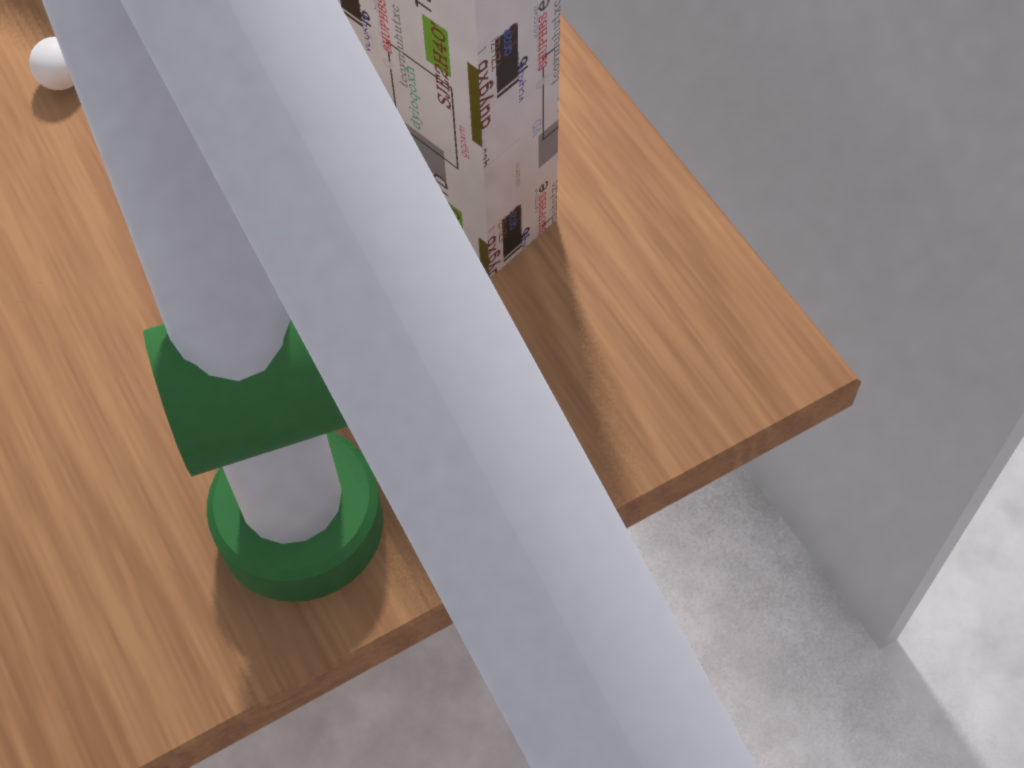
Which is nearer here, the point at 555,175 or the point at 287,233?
the point at 287,233

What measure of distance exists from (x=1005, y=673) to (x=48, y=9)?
3.722 feet

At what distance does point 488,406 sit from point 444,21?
0.35m

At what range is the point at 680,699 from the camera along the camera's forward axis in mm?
334

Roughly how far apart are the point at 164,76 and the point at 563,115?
1.712 feet

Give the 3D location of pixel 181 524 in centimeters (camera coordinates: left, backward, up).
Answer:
(16.9, -72.7, -7.2)

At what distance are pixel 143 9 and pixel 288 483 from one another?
312 millimetres

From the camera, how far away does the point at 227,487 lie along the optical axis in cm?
69.8

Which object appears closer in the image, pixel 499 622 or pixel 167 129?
pixel 499 622

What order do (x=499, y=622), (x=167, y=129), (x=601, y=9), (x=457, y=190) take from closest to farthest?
(x=499, y=622) → (x=167, y=129) → (x=457, y=190) → (x=601, y=9)

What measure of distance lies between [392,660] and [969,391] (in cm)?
61.6

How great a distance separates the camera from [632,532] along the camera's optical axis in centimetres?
141.5

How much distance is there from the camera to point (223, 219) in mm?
518

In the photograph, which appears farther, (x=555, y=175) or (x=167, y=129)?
(x=555, y=175)

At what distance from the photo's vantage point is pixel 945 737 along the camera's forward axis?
1.31 metres

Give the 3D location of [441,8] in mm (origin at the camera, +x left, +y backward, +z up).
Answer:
(32, -640, 169)

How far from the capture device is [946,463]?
1073mm

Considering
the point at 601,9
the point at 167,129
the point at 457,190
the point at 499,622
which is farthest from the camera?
the point at 601,9

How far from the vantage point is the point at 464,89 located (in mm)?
675

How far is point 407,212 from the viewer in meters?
0.34

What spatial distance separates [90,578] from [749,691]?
0.78m

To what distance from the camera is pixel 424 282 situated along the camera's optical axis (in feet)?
1.11

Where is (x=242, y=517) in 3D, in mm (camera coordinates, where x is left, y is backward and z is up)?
(130, -690, -65)
